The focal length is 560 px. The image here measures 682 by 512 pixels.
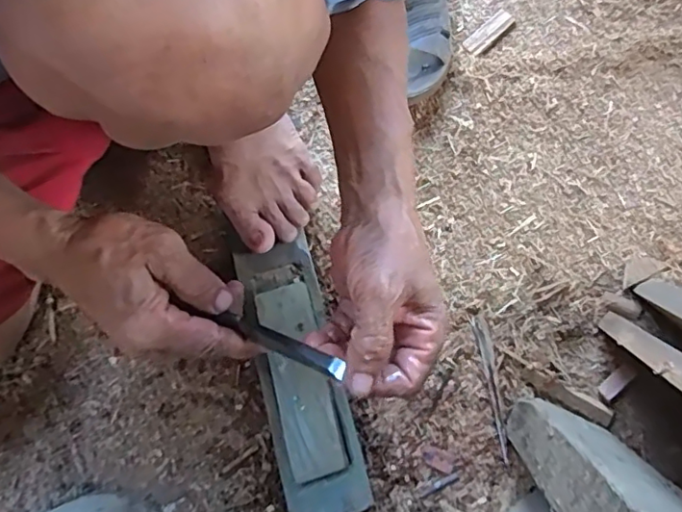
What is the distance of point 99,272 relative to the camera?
1.241 feet

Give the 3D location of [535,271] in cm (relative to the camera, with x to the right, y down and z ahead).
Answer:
(21.9, 1.6, 60.8)

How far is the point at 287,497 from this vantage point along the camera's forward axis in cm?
55.4

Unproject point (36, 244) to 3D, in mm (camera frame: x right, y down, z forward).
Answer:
(-192, -11, 387)

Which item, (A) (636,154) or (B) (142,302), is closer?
(B) (142,302)

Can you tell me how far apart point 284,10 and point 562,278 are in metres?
0.478

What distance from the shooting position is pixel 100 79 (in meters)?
0.220

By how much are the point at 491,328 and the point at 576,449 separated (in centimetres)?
18.8

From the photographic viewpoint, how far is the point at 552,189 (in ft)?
2.062

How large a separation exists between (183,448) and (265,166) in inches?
11.30

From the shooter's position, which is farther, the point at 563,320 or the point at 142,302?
the point at 563,320

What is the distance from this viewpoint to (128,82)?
0.711 feet

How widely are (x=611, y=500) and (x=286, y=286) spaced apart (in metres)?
0.335

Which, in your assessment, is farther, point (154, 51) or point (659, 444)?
point (659, 444)

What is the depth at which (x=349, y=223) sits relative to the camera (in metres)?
0.377

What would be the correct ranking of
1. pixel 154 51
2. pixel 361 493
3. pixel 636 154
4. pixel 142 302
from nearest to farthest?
pixel 154 51 → pixel 142 302 → pixel 361 493 → pixel 636 154

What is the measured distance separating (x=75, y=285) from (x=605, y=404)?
0.495 meters

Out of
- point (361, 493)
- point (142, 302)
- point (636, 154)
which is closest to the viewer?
point (142, 302)

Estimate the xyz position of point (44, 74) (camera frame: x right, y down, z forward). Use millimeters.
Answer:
(-118, -75, 232)

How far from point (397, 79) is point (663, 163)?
0.410 metres

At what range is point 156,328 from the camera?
1.260ft

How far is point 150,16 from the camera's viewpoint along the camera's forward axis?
200 mm

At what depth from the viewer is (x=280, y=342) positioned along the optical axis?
1.251 feet
